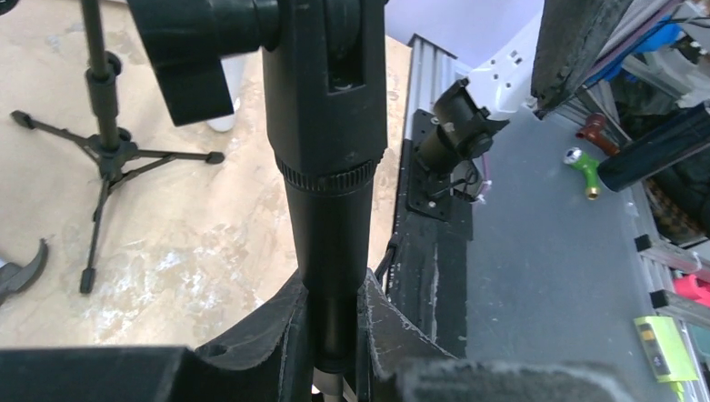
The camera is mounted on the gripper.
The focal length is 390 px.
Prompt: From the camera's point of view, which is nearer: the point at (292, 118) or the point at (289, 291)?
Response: point at (292, 118)

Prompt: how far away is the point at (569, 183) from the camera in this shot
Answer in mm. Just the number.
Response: 742

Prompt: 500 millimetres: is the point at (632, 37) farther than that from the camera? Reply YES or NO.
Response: YES.

